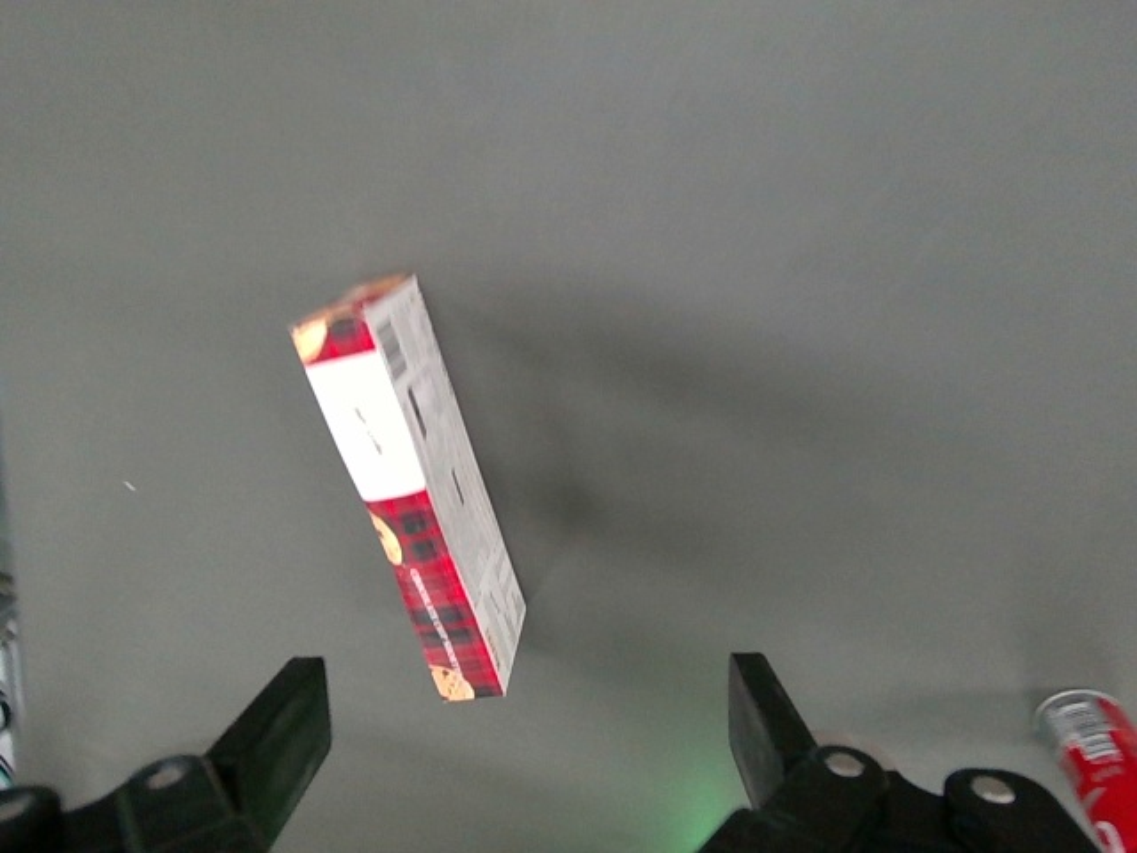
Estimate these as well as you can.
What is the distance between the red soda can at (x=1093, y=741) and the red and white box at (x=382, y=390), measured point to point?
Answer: 18.8 inches
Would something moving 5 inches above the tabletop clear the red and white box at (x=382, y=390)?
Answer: yep
